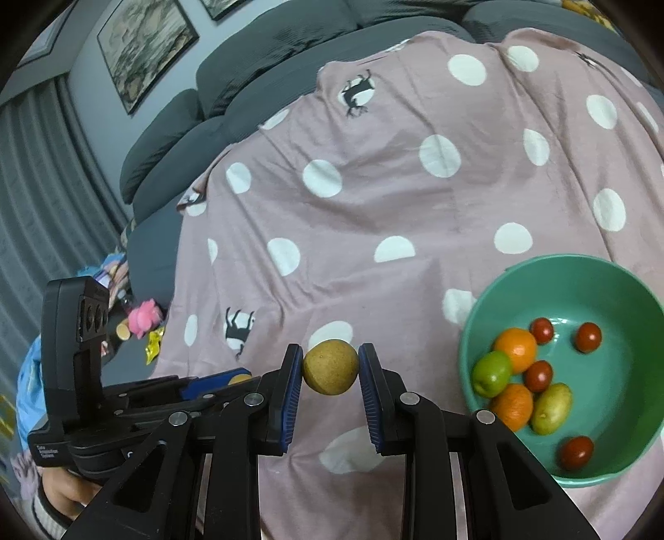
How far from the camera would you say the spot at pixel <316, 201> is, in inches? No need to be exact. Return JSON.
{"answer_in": 17}

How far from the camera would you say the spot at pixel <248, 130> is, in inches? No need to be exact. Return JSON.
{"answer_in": 22}

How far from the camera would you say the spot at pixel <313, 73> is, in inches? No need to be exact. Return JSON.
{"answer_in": 17}

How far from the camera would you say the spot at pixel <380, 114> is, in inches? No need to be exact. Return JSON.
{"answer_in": 13}

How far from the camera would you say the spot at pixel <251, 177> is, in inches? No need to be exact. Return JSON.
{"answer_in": 18}

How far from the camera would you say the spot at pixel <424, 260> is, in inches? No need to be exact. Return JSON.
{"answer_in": 14}

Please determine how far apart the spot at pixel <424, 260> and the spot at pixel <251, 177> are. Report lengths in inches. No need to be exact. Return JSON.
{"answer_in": 14}

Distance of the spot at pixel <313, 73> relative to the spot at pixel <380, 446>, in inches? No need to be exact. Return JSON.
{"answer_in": 26}

